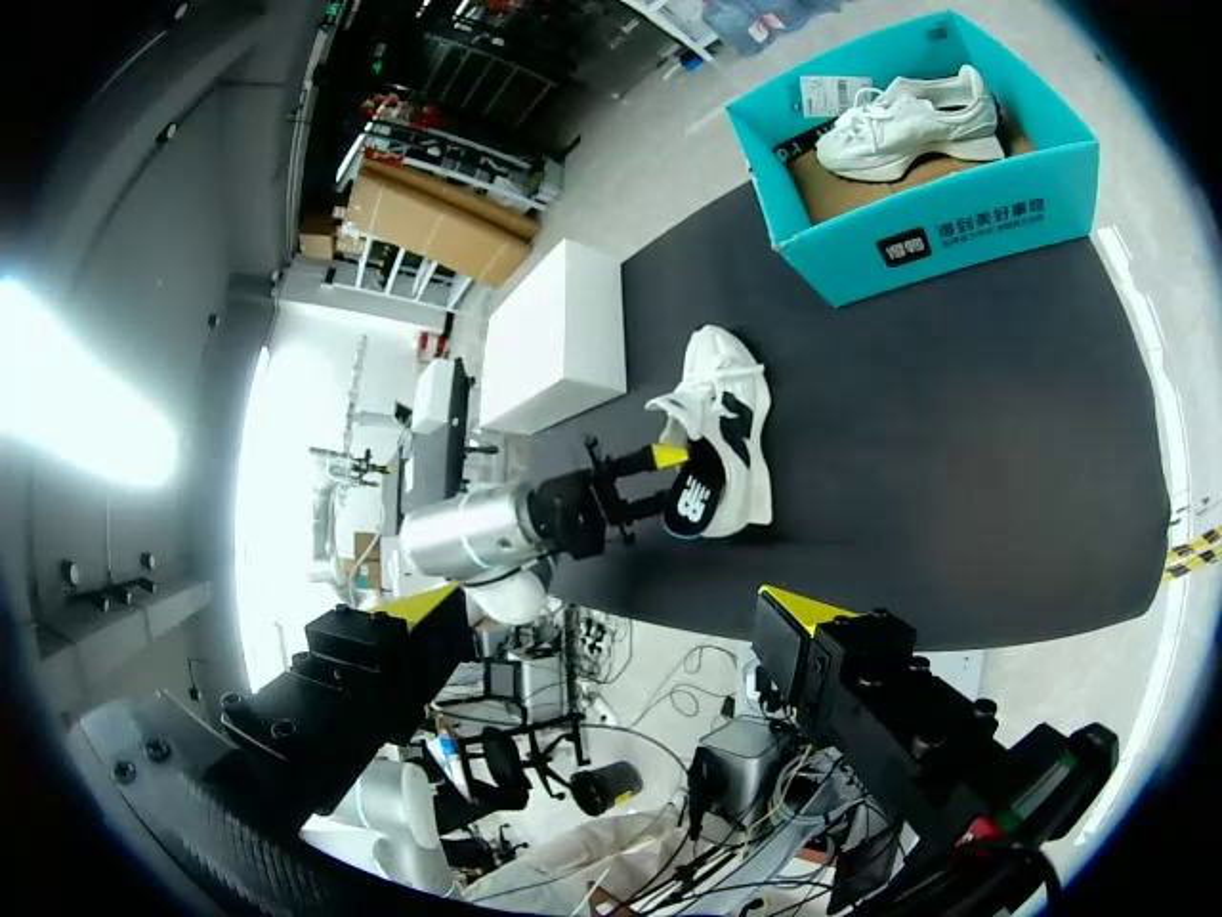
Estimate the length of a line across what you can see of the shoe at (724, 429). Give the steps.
Actual span ≈ 13.5 cm
Edges: (660, 439), (762, 424)
Span in pixels = sqrt((762 - 660)^2 + (439 - 424)^2) = 103 px
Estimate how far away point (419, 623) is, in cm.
8.2
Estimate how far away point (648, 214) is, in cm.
202.6
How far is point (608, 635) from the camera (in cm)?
184.2
